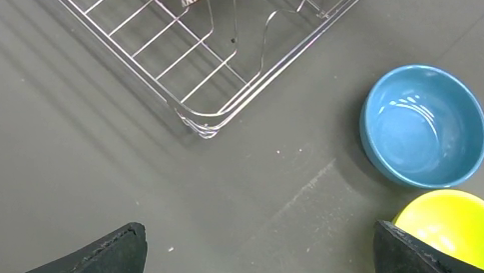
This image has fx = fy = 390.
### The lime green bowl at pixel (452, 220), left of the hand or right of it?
Right.

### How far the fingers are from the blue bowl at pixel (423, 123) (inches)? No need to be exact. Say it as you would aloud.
Twelve inches.

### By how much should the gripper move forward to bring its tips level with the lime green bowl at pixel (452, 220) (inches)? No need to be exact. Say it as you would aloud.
Four inches.

